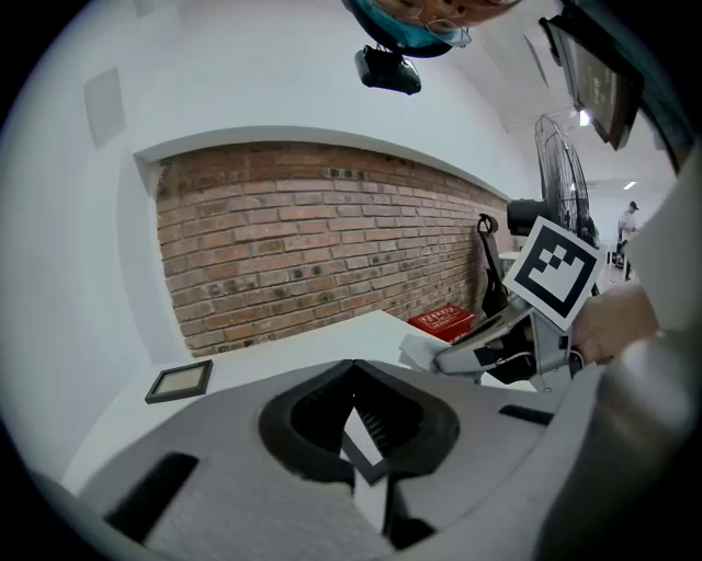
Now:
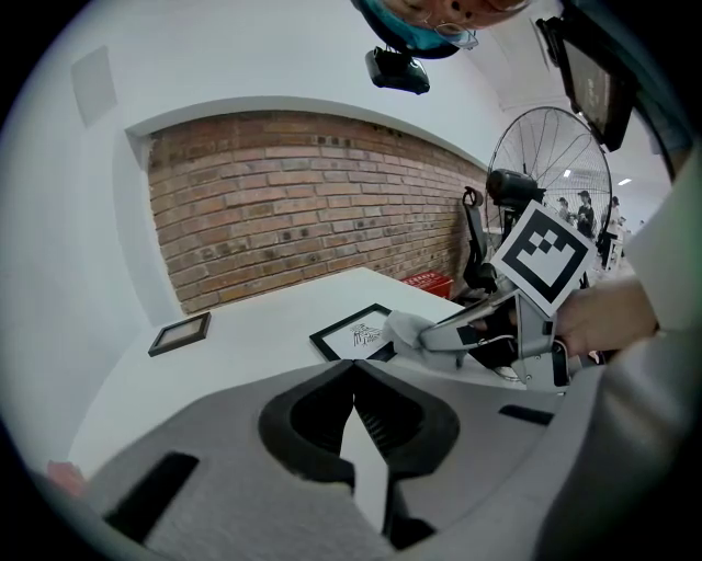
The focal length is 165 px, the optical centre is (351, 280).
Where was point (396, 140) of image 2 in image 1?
[409, 171]
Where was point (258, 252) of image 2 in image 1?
[267, 291]
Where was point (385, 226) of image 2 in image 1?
[401, 260]
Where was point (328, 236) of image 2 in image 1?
[342, 273]
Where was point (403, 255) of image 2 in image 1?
[419, 290]
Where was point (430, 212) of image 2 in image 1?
[446, 242]
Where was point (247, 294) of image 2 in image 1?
[255, 333]
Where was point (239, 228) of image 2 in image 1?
[248, 265]
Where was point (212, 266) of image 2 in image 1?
[218, 303]
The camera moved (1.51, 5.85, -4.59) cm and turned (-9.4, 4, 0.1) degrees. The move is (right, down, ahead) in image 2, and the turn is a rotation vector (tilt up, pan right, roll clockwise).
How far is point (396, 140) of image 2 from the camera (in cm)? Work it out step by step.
Match in image 1: (409, 171)
Lens distortion: too large to triangulate
Depth by eye ≈ 78.5 cm
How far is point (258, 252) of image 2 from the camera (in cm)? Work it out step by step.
Match in image 1: (267, 291)
Lens distortion: too large to triangulate
Depth by eye ≈ 60.9 cm
